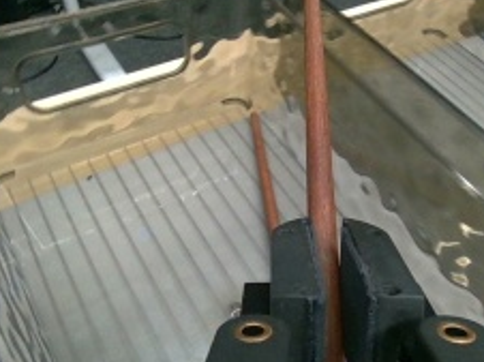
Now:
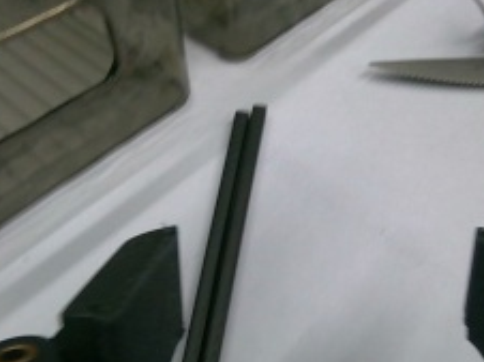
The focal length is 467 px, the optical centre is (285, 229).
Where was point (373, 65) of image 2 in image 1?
out of view
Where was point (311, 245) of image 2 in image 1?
out of view
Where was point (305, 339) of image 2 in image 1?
out of view
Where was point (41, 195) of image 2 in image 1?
out of view
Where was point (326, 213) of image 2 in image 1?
out of view
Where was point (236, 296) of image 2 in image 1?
out of view
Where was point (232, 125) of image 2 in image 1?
out of view
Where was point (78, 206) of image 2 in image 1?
out of view
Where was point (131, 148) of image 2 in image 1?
out of view
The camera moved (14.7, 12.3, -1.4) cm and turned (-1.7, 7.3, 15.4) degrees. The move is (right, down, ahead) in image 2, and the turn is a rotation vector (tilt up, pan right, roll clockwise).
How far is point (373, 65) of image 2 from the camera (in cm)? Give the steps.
In image 1: out of view, so can't triangulate
Depth by eye: about 22.1 cm
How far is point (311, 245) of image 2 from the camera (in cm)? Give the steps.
In image 1: out of view, so can't triangulate
Depth by eye: about 17.0 cm
